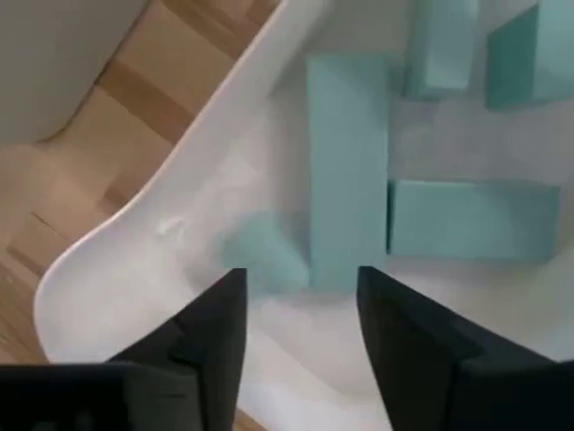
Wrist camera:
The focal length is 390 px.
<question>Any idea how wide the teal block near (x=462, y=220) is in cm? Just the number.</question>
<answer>2.9</answer>
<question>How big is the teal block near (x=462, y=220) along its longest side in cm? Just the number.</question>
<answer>6.3</answer>
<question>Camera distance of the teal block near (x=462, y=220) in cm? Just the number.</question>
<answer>14.7</answer>
